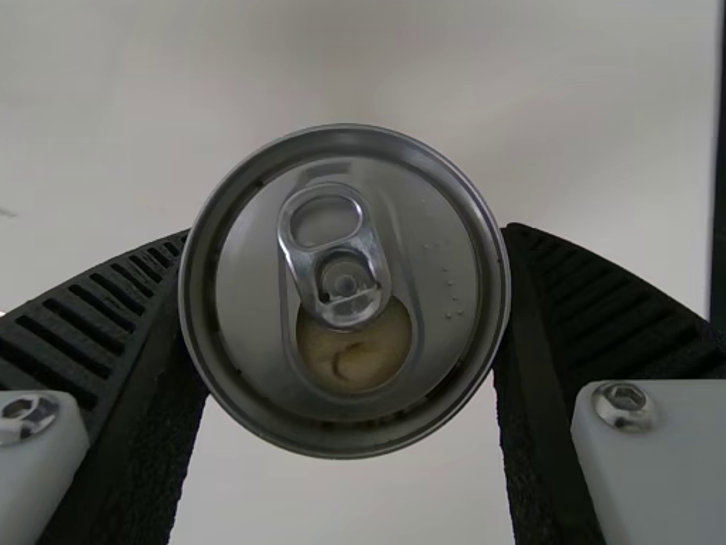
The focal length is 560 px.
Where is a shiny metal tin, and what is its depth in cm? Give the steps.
Pixel: (422, 232)
Opposite edges: (344, 126), (344, 457)
Size in the image = 457 - 126 = 331 px
True size ~ 5.4 cm
Distance = focal length * true size / size in the image = 560 * 5.4 / 331 = 9.1 cm
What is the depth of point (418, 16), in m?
0.317
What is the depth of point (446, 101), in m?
0.311
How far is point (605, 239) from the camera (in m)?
0.300
